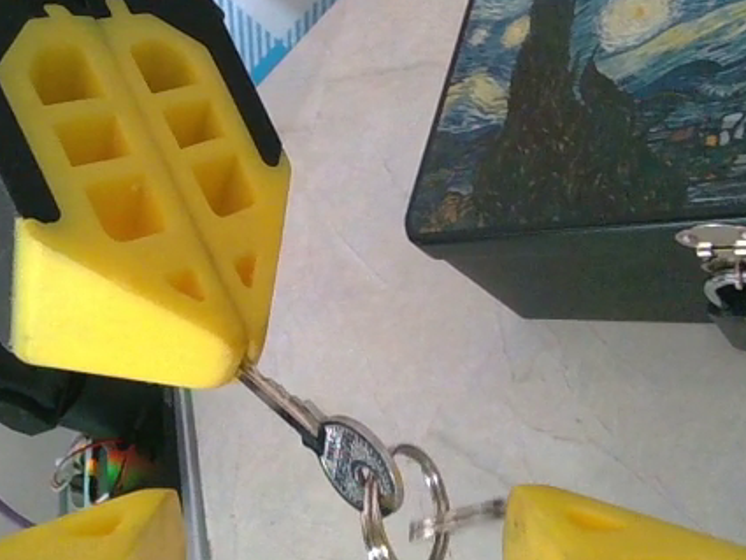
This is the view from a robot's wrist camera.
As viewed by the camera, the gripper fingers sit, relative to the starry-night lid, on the left.
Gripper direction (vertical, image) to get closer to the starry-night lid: up.
